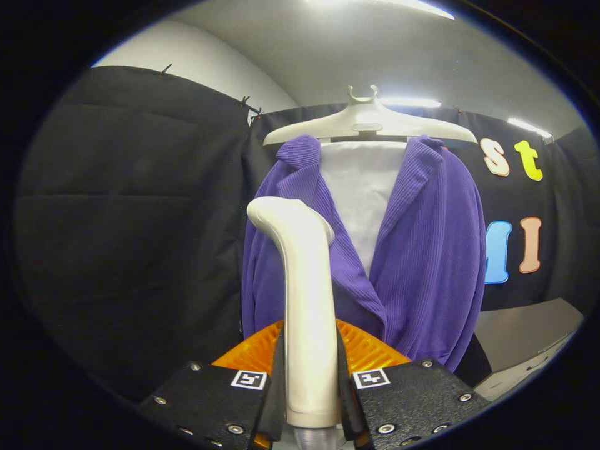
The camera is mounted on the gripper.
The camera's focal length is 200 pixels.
Camera-wise, the cream-white garment steamer at pixel (x=306, y=300) or the white shirt at pixel (x=362, y=188), which is closer?
the cream-white garment steamer
Taking 30 centimetres as the threshold, is the purple ribbed jacket at pixel (x=428, y=250) beyond it from the camera?
no
Out of point (x=168, y=222) and point (x=257, y=326), which one is the farther away?
point (x=168, y=222)
Which is closest to the camera between point (x=144, y=234) and point (x=419, y=133)?
point (x=419, y=133)
